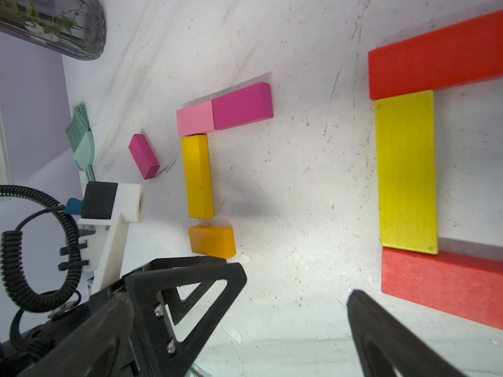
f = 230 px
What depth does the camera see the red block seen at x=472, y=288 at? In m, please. 0.125 metres
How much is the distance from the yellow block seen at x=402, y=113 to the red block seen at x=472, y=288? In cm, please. 9.8 centimetres
